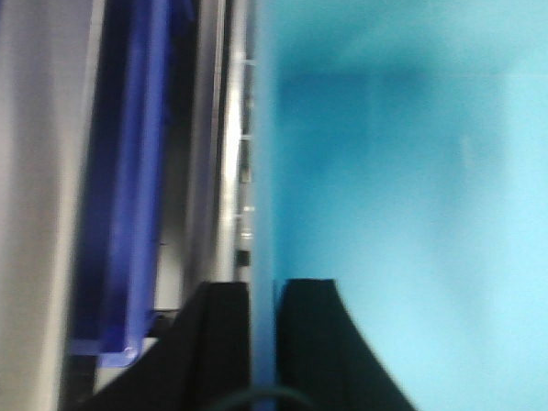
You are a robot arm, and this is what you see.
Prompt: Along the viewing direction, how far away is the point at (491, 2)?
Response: Somewhere near 18.9 centimetres.

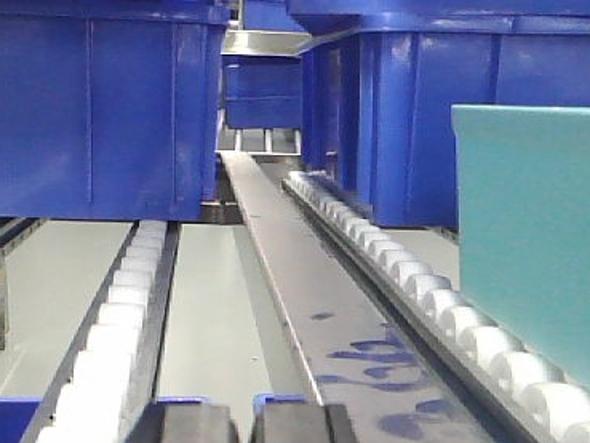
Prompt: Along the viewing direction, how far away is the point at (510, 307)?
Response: Somewhere near 34.9 centimetres.

